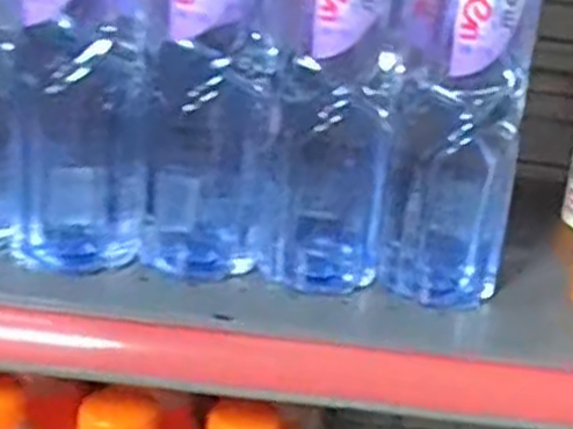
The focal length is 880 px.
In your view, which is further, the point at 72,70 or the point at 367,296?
the point at 367,296

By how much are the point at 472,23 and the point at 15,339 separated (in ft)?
0.827

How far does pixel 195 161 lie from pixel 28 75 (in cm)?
9.2

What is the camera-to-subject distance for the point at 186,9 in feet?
1.341

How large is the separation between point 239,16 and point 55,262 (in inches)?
6.27

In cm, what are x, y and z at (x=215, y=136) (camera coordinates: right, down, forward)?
(-3.6, -4.0, 45.2)

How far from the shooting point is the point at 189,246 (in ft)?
1.573

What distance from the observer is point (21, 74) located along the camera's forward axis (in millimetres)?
437

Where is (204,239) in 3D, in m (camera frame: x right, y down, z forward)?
(-0.043, 0.013, 0.482)

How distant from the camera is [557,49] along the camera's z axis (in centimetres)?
67.7

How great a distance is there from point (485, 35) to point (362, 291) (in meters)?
0.149

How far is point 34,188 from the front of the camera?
0.492m

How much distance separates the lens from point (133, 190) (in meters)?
0.473

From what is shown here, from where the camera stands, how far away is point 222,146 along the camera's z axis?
18.07 inches

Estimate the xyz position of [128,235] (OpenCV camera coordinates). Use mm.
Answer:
(-82, 11, 475)

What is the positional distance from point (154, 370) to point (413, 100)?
17.8 centimetres

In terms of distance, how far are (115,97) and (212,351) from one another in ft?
0.448

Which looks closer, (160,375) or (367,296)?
(160,375)

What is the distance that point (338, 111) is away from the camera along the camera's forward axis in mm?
425

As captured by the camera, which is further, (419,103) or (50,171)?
(50,171)

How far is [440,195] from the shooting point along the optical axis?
1.455 ft
